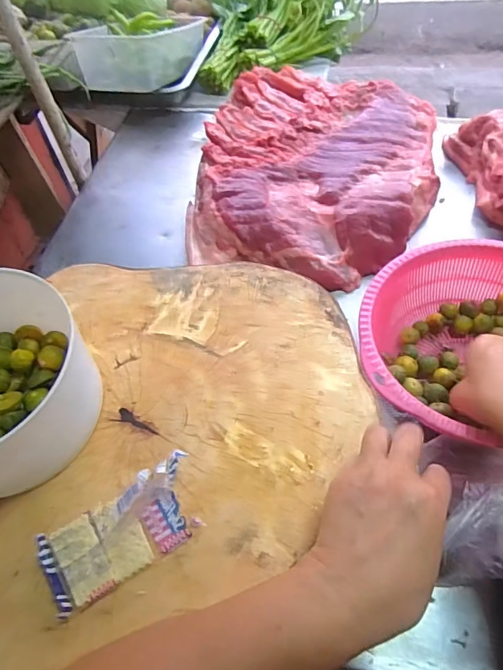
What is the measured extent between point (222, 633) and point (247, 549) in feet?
0.265

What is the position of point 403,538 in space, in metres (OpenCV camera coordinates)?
(0.094, 0.125, 0.289)

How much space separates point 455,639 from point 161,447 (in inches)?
11.60

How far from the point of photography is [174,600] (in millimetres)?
335

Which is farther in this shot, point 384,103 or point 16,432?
point 384,103

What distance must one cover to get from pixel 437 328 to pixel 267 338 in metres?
0.216

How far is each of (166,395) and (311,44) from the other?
0.747m

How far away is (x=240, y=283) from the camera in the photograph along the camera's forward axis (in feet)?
1.629

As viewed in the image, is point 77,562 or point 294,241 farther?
point 294,241

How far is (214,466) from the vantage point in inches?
15.34

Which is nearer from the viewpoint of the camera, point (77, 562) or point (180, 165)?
point (77, 562)

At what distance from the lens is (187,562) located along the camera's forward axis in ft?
1.146

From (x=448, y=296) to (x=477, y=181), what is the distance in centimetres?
22.2

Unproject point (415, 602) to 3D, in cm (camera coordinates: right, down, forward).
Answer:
(9.8, 16.0, 28.1)

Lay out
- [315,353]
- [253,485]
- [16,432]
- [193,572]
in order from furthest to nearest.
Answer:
[315,353], [253,485], [193,572], [16,432]

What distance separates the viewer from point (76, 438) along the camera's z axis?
38.6 centimetres

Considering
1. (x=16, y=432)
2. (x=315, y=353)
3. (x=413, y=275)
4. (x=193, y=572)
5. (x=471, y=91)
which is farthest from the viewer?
(x=471, y=91)

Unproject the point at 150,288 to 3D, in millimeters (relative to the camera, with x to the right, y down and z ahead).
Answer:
(-107, -49, 497)

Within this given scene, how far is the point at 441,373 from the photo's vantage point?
49.8cm

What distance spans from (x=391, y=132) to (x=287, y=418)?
47.7 centimetres

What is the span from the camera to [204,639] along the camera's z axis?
27.6 cm

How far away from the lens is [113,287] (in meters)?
0.500

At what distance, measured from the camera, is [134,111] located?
85.6 centimetres
